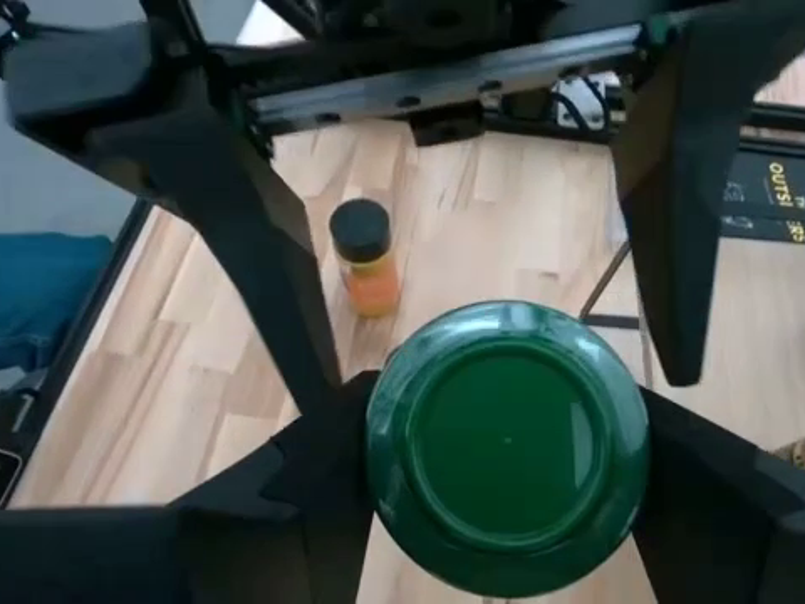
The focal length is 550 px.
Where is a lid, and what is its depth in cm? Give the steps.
Pixel: (361, 229)
Endpoints: (359, 198), (359, 260)
Apparent span = 260 - 198 = 62 px
True span ≈ 4.8 cm
Distance = focal length * true span / apparent span = 550 * 4.8 / 62 = 42.6 cm
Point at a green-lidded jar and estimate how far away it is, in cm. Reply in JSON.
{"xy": [508, 421], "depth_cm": 8.3}
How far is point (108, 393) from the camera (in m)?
0.45
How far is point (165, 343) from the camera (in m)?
0.47
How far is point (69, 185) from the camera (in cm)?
146.8
